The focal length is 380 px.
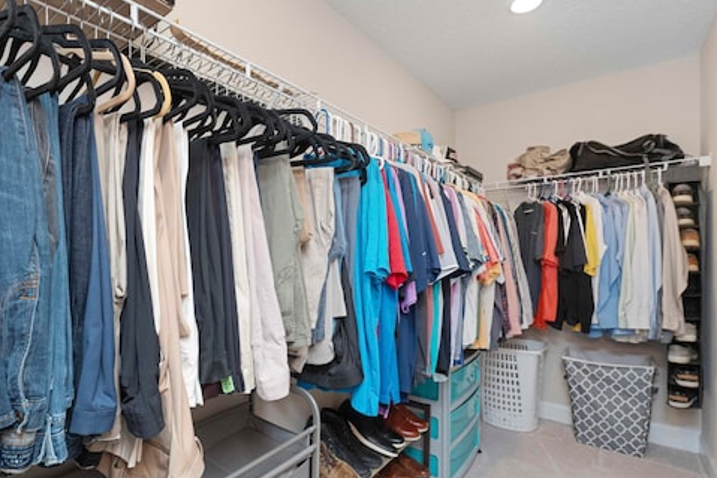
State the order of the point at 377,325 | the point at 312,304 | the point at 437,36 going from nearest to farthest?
the point at 312,304 < the point at 377,325 < the point at 437,36

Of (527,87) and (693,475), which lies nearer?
(693,475)

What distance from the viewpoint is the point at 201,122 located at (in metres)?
0.85

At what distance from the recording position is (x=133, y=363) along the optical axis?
23.1 inches

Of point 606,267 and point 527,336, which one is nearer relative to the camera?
point 606,267

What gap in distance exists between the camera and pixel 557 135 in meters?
3.16

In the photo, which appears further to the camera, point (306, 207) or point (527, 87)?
point (527, 87)

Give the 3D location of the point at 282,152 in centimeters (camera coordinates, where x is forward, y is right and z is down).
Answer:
(102, -21, -23)

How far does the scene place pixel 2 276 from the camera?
0.48 metres

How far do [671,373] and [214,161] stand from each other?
2.91 meters

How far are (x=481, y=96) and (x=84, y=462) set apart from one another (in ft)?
11.2

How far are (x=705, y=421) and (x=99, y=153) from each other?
3348 millimetres

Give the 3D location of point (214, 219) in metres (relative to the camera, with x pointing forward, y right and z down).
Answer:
(0.82, -0.32, -0.04)

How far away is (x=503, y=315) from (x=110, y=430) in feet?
6.61

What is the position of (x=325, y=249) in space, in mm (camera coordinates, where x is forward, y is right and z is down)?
(1094, -101, 34)

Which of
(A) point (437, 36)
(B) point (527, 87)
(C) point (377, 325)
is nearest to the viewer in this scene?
(C) point (377, 325)

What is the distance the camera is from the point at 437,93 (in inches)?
126

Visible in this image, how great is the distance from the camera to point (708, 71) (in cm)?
247

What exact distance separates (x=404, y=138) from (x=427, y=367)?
119cm

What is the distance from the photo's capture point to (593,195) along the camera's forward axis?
271 cm

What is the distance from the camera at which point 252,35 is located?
1590mm

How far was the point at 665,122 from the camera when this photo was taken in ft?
9.22

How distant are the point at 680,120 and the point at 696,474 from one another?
2.17m
